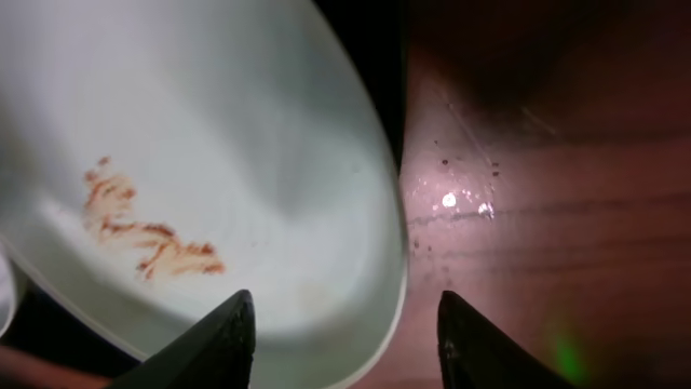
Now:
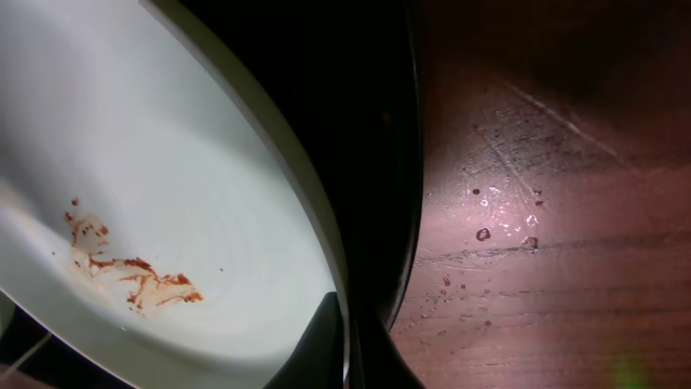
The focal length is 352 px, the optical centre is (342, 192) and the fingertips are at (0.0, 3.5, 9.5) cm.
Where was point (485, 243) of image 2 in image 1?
[450, 209]
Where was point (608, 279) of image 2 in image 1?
[547, 241]
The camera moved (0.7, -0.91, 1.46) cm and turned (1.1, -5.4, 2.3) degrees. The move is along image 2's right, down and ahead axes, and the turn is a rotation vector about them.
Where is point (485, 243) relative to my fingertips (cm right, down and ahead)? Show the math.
In image 1: (450, 209)
Lens distortion: small
Without the rotation = (450, 209) rotated by (-1.1, 5.4, -2.3) degrees = (488, 211)
Parallax in y = 211 − 243 = -32 px
Pixels from centre = 211 − 192 = 19 px
Depth = (focal length × move down − pixels from centre × move ahead) / parallax = (352 × (-0.91) − 19 × 1.46) / (-32) = (-320.32 − 27.74) / (-32) = -348.06 / (-32) = 10.9 cm
Right of the camera = (x − centre x) × depth / focal length = (485 − 342) × 10.9 / 352 = 4.4 cm
Down from the camera = (y − centre y) × depth / focal length = (243 − 192) × 10.9 / 352 = 1.6 cm
Offset = (right, down, depth) − fingertips = (4.4, 1.6, 10.9) − (0.0, 3.5, 9.5) = (4.4, -1.9, 1.4) cm
If I closed now, would that point be between the fingertips? no
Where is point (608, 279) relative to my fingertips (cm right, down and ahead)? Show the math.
In image 1: (547, 241)
Lens distortion: small
Without the rotation = (547, 241) rotated by (-1.1, 5.4, -2.3) degrees = (597, 242)
Parallax in y = 242 − 279 = -37 px
Pixels from centre = 242 − 192 = 50 px
Depth = (focal length × move down − pixels from centre × move ahead) / parallax = (352 × (-0.91) − 50 × 1.46) / (-37) = (-320.32 − 73) / (-37) = -393.32 / (-37) = 10.6 cm
Right of the camera = (x − centre x) × depth / focal length = (608 − 342) × 10.6 / 352 = 8.0 cm
Down from the camera = (y − centre y) × depth / focal length = (279 − 192) × 10.6 / 352 = 2.6 cm
Offset = (right, down, depth) − fingertips = (8.0, 2.6, 10.6) − (0.0, 3.5, 9.5) = (8.0, -0.9, 1.1) cm
If I closed now, would that point be between the fingertips? no
